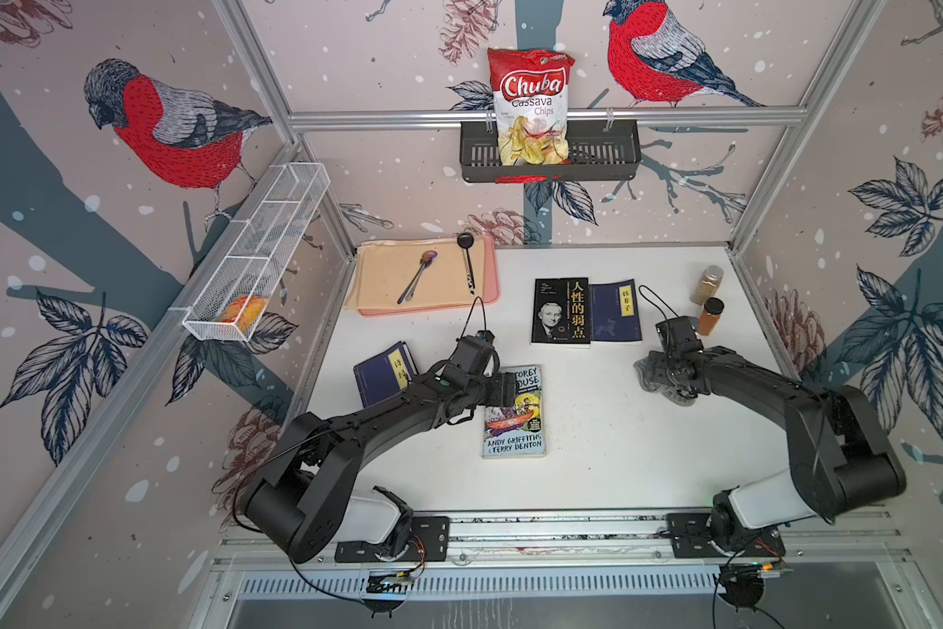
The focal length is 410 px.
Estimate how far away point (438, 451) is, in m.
0.856
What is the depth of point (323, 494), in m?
0.424
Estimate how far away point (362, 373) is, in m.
0.942
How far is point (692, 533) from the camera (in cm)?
75.1
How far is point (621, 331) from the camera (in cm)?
102.9
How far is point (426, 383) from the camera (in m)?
0.652
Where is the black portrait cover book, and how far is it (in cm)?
(562, 305), 106.8 cm
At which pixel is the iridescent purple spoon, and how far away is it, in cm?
(406, 294), 111.8 cm
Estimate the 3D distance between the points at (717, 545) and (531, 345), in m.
0.538
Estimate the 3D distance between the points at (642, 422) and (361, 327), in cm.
73.4
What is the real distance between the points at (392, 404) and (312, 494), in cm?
14.9
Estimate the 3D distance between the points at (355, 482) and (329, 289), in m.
0.857
